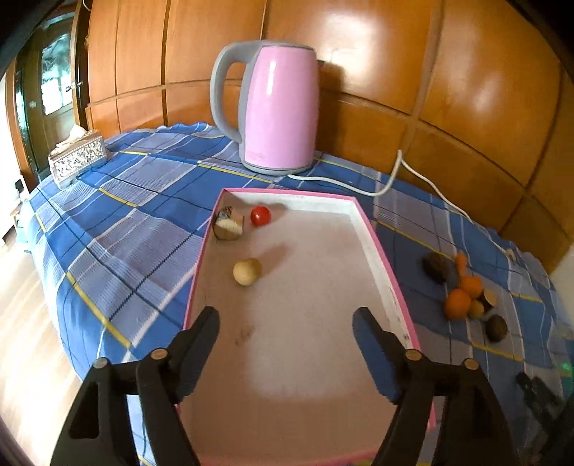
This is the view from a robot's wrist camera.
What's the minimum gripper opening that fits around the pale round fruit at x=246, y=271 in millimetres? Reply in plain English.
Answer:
It's about 27mm across.
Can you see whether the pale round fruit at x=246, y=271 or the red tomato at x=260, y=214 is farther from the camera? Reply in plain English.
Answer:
The red tomato is further away.
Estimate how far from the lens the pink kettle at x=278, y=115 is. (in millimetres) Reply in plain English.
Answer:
300mm or so.
